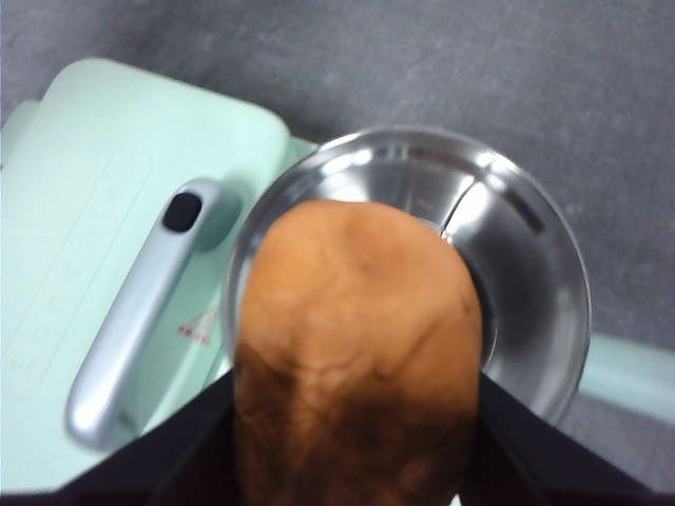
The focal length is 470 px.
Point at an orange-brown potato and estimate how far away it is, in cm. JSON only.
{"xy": [357, 363], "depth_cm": 7.5}
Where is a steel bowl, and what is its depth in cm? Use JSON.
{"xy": [486, 206], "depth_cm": 22.3}
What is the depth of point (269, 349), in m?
0.078
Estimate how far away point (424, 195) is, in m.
0.228
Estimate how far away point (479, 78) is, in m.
0.393
